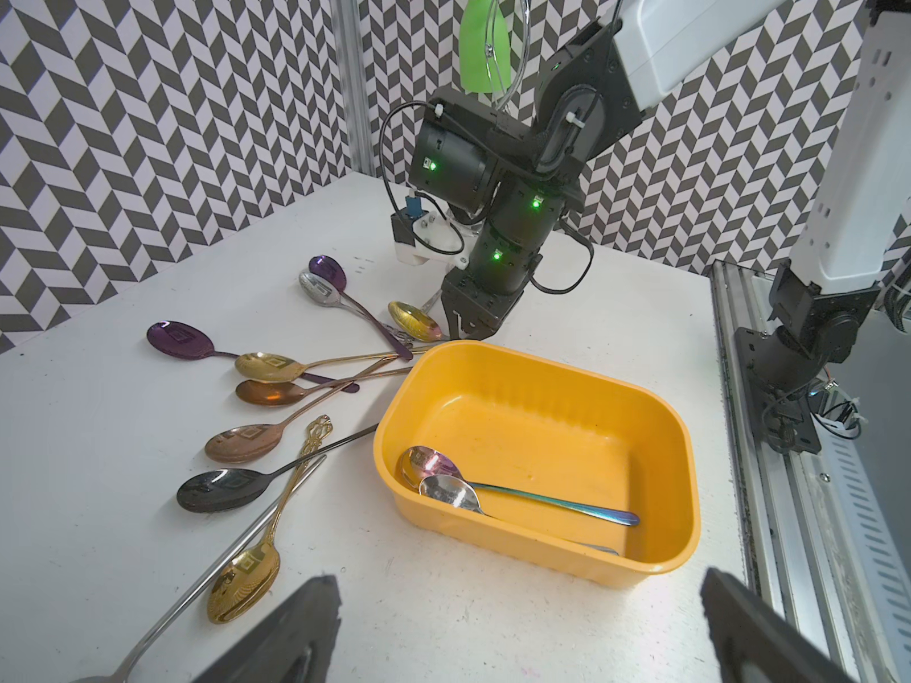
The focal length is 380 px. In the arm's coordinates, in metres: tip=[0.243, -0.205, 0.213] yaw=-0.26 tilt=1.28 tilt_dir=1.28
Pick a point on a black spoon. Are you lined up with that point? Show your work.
Black spoon: at (219, 489)
Spot straight below the gripper: below the image
Error right in the image ≈ -0.191 m
Error up in the image ≈ 0.111 m
Image right, in the arm's axes = (cos(yaw), sin(yaw)) = (cos(-0.26), sin(-0.26)) = (0.966, -0.257)
Image up, in the arm's axes = (-sin(yaw), cos(yaw)) = (0.257, 0.966)
Move = error right × image right + error up × image up = -0.191 × (0.966, -0.257) + 0.111 × (0.257, 0.966) = (-0.156, 0.156) m
Goal = tip + move = (0.243, -0.205) + (-0.156, 0.156) = (0.087, -0.049) m
Distance to move = √((-0.156)² + 0.156²) = 0.221 m
Lined up (within 0.02 m)? 0.221 ≥ 0.02, so no
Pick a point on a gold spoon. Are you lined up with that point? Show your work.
Gold spoon: at (246, 579)
Spot straight below the gripper: below the image
Error right in the image ≈ -0.148 m
Error up in the image ≈ 0.056 m
Image right, in the arm's axes = (cos(yaw), sin(yaw)) = (cos(-0.26), sin(-0.26)) = (0.966, -0.257)
Image up, in the arm's axes = (-sin(yaw), cos(yaw)) = (0.257, 0.966)
Move = error right × image right + error up × image up = -0.148 × (0.966, -0.257) + 0.056 × (0.257, 0.966) = (-0.129, 0.092) m
Goal = tip + move = (0.243, -0.205) + (-0.129, 0.092) = (0.114, -0.113) m
Distance to move = √((-0.129)² + 0.092²) = 0.158 m
Lined up (within 0.02 m)? 0.158 ≥ 0.02, so no
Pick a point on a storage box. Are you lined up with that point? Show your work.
Storage box: at (538, 425)
Spot straight below the gripper: below the image
Error right in the image ≈ 0.062 m
Error up in the image ≈ 0.205 m
Image right, in the arm's axes = (cos(yaw), sin(yaw)) = (cos(-0.26), sin(-0.26)) = (0.966, -0.257)
Image up, in the arm's axes = (-sin(yaw), cos(yaw)) = (0.257, 0.966)
Move = error right × image right + error up × image up = 0.062 × (0.966, -0.257) + 0.205 × (0.257, 0.966) = (0.113, 0.182) m
Goal = tip + move = (0.243, -0.205) + (0.113, 0.182) = (0.356, -0.023) m
Distance to move = √(0.113² + 0.182²) = 0.214 m
Lined up (within 0.02 m)? 0.214 ≥ 0.02, so no
